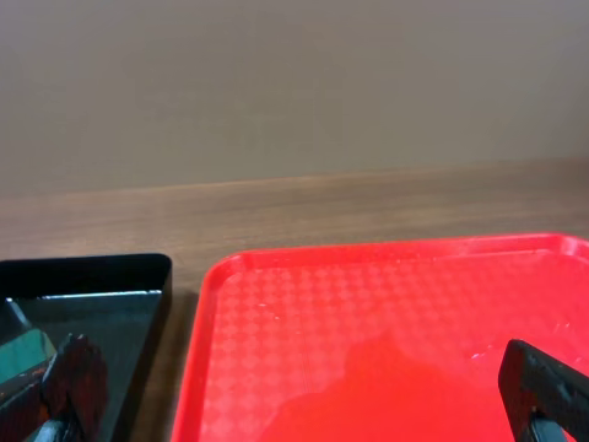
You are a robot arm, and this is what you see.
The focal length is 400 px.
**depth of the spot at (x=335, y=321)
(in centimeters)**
34

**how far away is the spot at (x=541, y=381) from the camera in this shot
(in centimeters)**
8

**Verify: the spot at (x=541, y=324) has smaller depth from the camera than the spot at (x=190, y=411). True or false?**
False.

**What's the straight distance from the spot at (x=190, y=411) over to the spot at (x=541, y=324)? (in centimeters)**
29

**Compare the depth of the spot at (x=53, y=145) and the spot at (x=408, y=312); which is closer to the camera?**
spot at (x=408, y=312)

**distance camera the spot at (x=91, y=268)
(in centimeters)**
37

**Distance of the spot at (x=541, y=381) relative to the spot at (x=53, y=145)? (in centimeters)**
62

